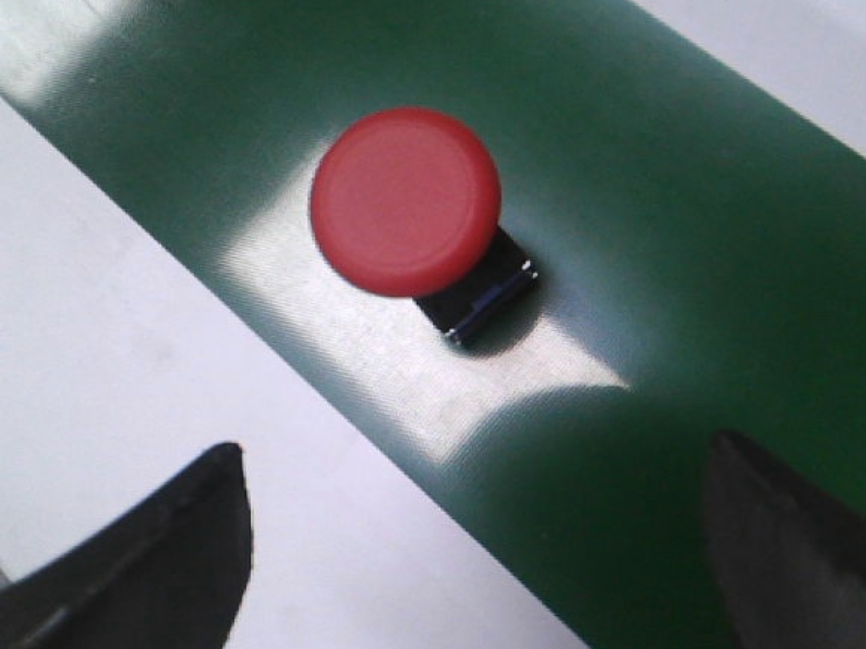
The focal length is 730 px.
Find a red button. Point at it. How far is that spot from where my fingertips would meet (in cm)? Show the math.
Where the fingertips would meet: pixel (492, 496), depth ≈ 11.7 cm
Red button: pixel (406, 188), depth ≈ 13.6 cm
Forward = object depth − fingertip depth = 13.6 − 11.7 = 1.9 cm
Right of the fingertips ≈ -1.5 cm
Down from the fingertips ≈ -5.2 cm
Straight-line distance = √(forward² + right² + down²) = √(1.9² + (-1.5)² + (-5.2)²) = 5.7 cm
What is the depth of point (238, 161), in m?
0.23
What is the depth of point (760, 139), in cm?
20.5
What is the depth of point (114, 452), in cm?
29.3
